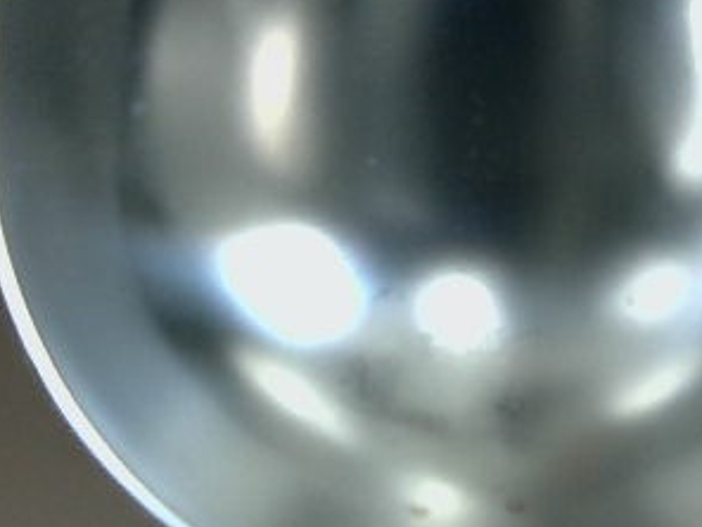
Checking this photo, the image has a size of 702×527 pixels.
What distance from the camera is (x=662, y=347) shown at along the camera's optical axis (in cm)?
12.9

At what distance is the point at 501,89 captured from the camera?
0.433ft

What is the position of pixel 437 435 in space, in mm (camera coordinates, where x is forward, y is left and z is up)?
(126, -10, -20)

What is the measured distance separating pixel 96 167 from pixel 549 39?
0.188 ft

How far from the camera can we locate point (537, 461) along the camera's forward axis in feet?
0.41

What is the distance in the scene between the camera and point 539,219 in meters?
0.13

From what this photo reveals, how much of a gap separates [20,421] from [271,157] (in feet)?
0.24

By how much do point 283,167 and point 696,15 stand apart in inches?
2.08

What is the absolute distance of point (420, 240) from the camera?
0.13 m

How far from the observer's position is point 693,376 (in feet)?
0.42

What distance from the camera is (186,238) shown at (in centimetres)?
13.4

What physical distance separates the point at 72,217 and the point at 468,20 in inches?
2.12

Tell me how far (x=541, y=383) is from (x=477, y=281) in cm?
1.4

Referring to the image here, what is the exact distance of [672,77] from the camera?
13.1cm

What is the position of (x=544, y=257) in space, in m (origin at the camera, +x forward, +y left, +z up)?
(0.131, -0.023, 0.001)

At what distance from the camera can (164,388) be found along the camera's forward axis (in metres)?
0.13

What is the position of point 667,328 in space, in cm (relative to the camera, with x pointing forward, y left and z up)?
(13.0, -3.8, -0.8)

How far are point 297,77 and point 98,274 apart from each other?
0.111 ft
